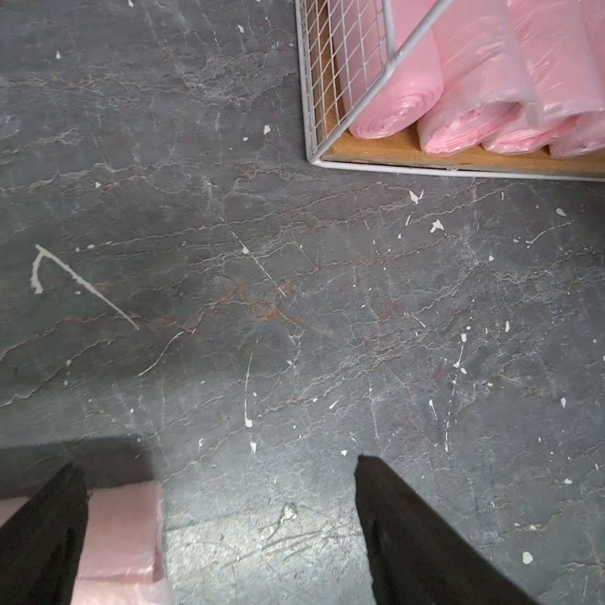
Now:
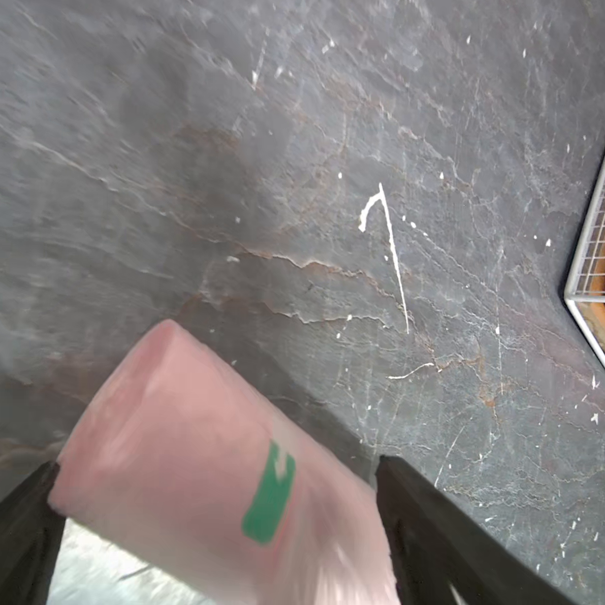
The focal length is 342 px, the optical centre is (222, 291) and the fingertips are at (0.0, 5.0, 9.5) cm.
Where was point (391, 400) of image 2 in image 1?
[152, 390]
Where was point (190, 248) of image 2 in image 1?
out of view
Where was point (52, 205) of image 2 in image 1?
out of view
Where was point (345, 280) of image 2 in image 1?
[47, 339]
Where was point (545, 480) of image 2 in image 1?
[394, 326]
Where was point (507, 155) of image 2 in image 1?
[164, 103]
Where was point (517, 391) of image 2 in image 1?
[305, 280]
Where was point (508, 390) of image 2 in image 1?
[291, 287]
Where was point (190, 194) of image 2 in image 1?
out of view
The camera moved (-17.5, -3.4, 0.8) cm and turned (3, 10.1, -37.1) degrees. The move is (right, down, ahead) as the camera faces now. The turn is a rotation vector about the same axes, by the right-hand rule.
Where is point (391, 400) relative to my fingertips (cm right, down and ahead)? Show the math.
Same point in image 1: (152, 390)
Lens distortion: small
Without the rotation = (152, 390) rotated by (-3, -10.1, 37.1) degrees = (32, 328)
Disparity in x = 32 - 391 = -359 px
Pixels from centre = 32 - 222 = -190 px
Depth = (focal length * move right - pixels from centre * move ahead) / disparity = (342 * (-17.5) - (-190) * 0.8) / (-359) = (-5985 - (-152)) / (-359) = -5833 / (-359) = 16.2 cm
Right of the camera: about 8.0 cm
Down from the camera: about 4.9 cm
Offset = (right, down, depth) - fingertips = (8.0, 4.9, 16.2) - (0.0, 5.0, 9.5) = (8.0, -0.1, 6.7) cm
Between the fingers? no
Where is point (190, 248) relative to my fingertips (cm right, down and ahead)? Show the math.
Same point in image 1: out of view, so can't triangulate
Depth: about 12.4 cm
Right of the camera = (x - centre x) * depth / focal length = (190 - 222) * 12.4 / 342 = -1.2 cm
Down from the camera = (y - centre y) * depth / focal length = (248 - 291) * 12.4 / 342 = -1.6 cm
Offset = (right, down, depth) - fingertips = (-1.2, -1.6, 12.4) - (0.0, 5.0, 9.5) = (-1.2, -6.6, 2.9) cm
Between the fingers? no
